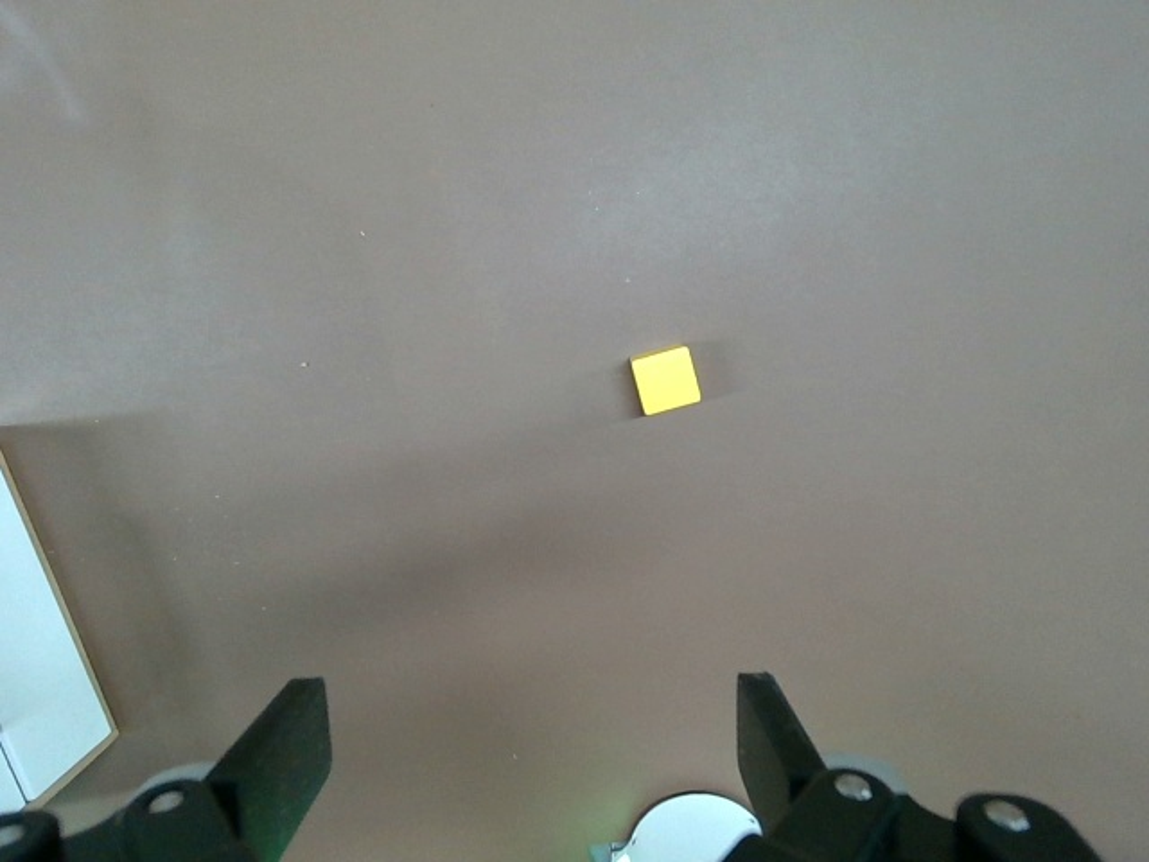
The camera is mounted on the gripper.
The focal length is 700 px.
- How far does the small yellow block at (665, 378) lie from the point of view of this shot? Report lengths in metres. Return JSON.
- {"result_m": 0.613}
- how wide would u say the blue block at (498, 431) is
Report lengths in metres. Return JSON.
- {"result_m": null}
